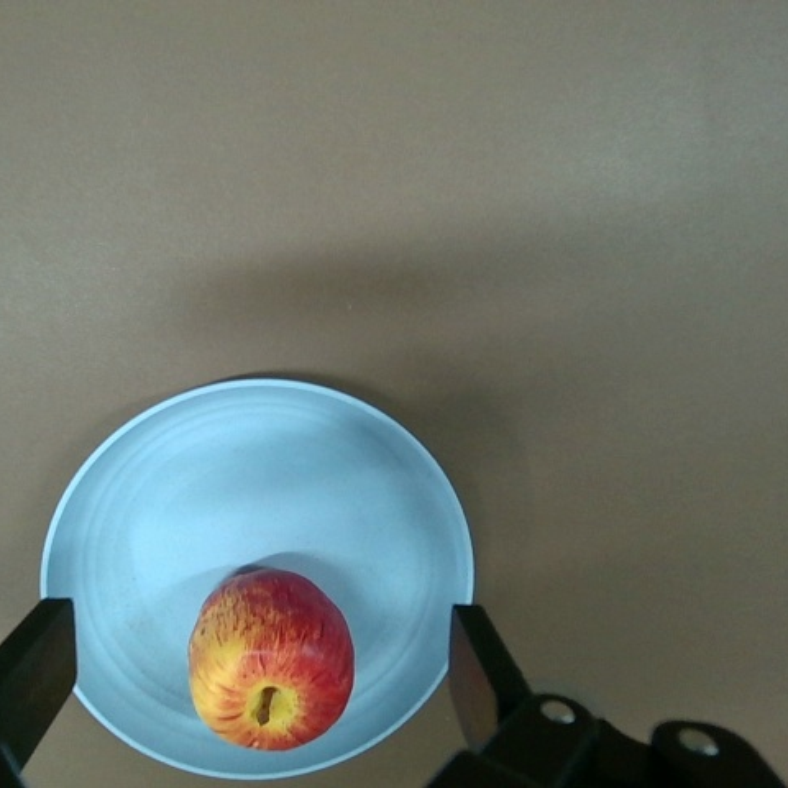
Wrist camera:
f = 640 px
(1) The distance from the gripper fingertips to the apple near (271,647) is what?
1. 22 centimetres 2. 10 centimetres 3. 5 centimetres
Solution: 2
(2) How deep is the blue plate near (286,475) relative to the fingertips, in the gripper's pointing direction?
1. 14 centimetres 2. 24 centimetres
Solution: 1
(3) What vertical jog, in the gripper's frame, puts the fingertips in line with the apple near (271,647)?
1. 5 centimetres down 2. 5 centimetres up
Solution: 1
